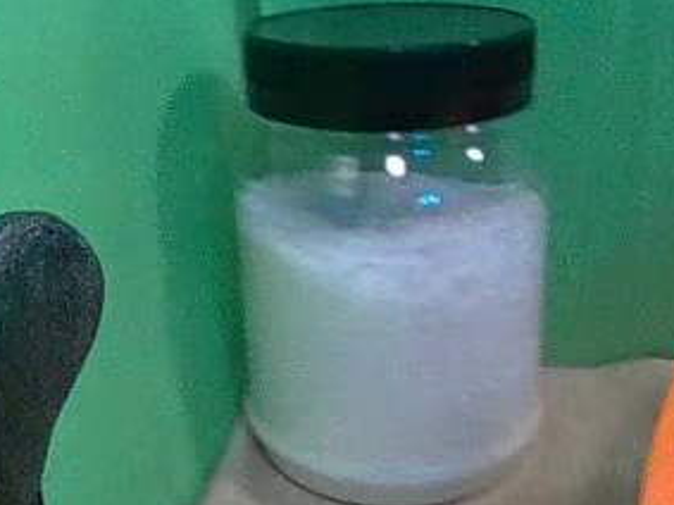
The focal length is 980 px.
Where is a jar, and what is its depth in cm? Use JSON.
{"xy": [391, 217], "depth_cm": 32.2}
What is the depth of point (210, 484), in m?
0.36
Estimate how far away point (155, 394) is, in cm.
31.3
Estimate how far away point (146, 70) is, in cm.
30.6
